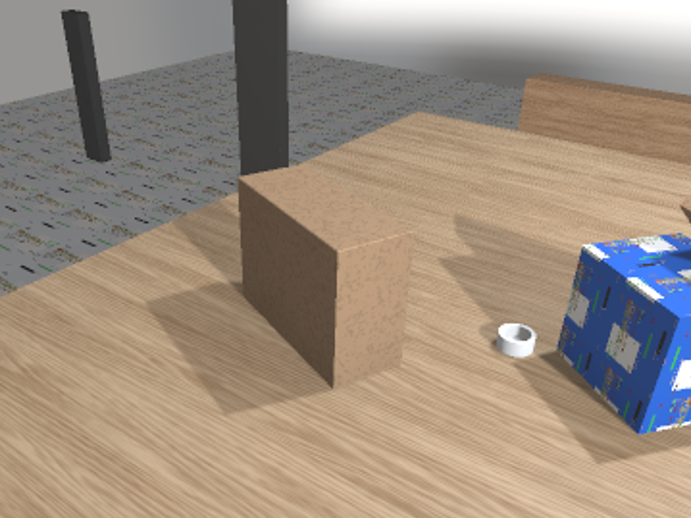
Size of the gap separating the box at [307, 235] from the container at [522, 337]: 0.10 m
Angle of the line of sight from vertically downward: 62°
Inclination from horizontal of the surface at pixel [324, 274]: 90°
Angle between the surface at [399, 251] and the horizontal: 90°
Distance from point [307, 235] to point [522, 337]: 0.24 m
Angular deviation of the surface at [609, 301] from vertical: 0°
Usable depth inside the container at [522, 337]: 0.01 m
